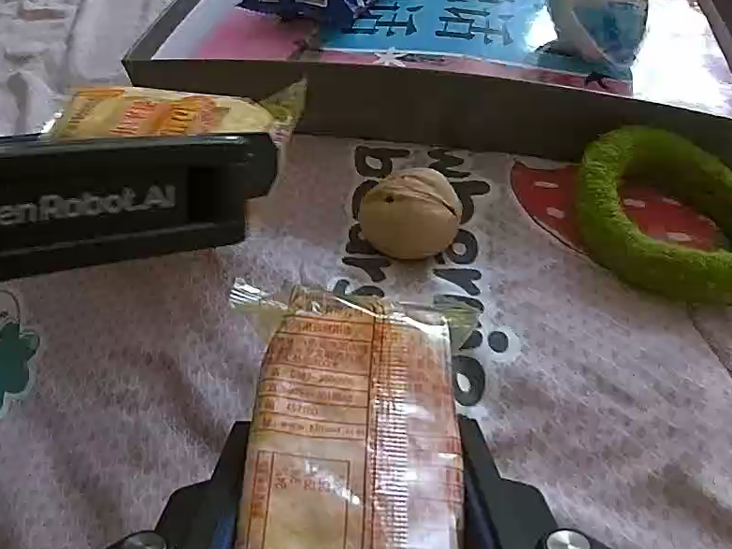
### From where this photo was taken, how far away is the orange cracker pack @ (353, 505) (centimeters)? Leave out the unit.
9.0

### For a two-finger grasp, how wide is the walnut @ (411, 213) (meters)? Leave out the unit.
0.035

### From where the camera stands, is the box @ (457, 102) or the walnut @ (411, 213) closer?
walnut

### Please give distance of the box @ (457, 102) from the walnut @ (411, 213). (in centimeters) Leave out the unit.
6.1

